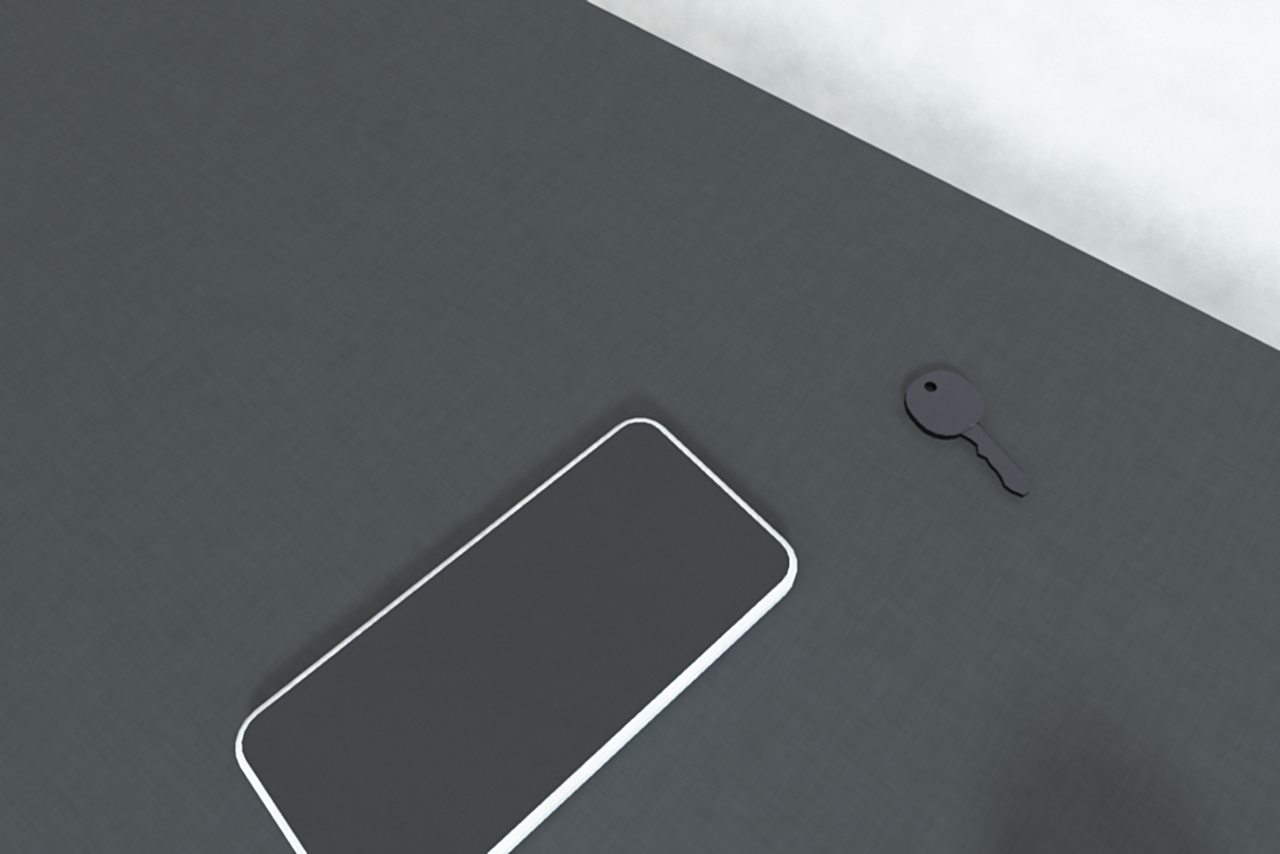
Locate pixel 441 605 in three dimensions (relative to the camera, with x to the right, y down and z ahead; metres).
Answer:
(-0.055, 0.050, 0.260)

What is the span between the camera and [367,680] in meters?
0.250

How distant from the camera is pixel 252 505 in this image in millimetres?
287

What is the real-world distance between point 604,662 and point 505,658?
27 millimetres

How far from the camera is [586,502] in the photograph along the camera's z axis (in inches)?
10.81

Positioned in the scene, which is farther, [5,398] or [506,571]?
[5,398]

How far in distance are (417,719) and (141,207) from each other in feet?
0.754

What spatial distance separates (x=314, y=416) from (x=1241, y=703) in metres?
0.281

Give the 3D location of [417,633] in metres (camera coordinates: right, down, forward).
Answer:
(-0.061, 0.057, 0.256)

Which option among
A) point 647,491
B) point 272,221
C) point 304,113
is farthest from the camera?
point 304,113

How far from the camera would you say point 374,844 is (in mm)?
230

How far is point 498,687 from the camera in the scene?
248 mm

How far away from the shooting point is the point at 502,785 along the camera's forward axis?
236mm

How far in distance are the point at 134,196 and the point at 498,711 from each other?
24.8 centimetres

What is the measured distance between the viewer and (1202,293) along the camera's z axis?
54.5 cm

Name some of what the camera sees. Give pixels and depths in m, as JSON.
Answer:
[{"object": "phone", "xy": [519, 659], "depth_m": 0.252}]

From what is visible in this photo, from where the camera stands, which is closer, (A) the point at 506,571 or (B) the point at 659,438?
(A) the point at 506,571

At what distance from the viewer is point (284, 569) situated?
0.276 m
